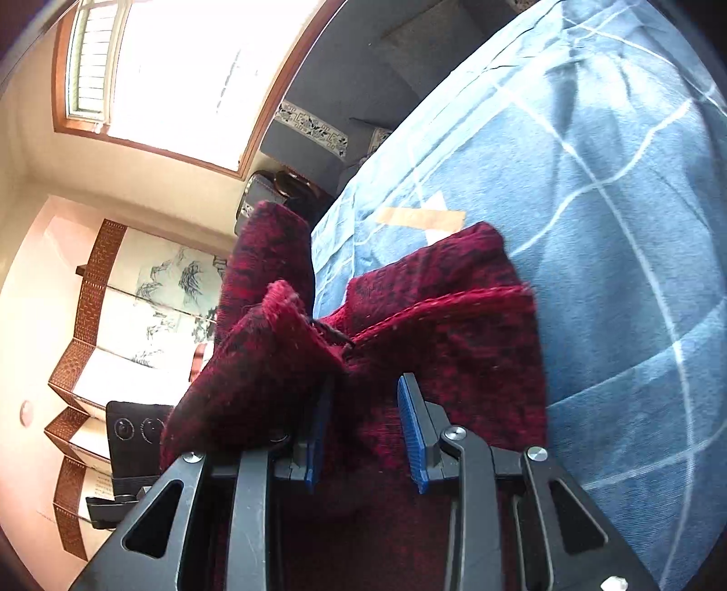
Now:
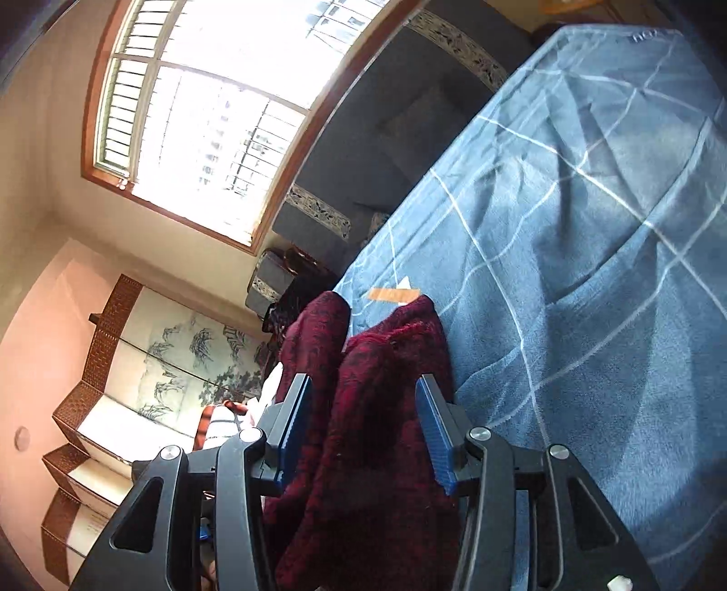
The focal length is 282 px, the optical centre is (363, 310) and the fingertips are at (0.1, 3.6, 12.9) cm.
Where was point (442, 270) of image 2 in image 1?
[505, 185]
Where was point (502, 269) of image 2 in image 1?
[624, 201]
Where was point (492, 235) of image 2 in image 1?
[593, 144]
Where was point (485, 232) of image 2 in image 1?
[581, 137]
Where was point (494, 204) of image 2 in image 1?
[587, 103]
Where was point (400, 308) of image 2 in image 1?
[446, 245]
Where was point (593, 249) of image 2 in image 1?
out of view
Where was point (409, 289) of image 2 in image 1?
[444, 210]
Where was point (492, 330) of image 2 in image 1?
[623, 310]
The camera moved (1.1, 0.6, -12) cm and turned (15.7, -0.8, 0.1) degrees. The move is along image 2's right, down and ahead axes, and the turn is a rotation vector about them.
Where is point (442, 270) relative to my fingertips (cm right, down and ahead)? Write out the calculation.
Same point in image 1: (505, 185)
Lens distortion: too large to triangulate
Depth by eye ≈ 28.5 cm
Right of the camera ≈ 8.3 cm
Down from the camera ≈ -4.2 cm
Offset = (right, down, depth) - fingertips = (8.3, -4.2, 28.5) - (0.1, 3.6, 12.9) = (8.2, -7.8, 15.6) cm
Between the fingers? no
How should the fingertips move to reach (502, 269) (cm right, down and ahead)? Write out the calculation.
Same point in image 1: (624, 201)
Lens distortion: too large to triangulate
Depth by eye ≈ 20.5 cm
Right of the camera ≈ 11.2 cm
Down from the camera ≈ -3.3 cm
Offset = (right, down, depth) - fingertips = (11.2, -3.3, 20.5) - (0.1, 3.6, 12.9) = (11.1, -6.9, 7.6) cm
Between the fingers? no
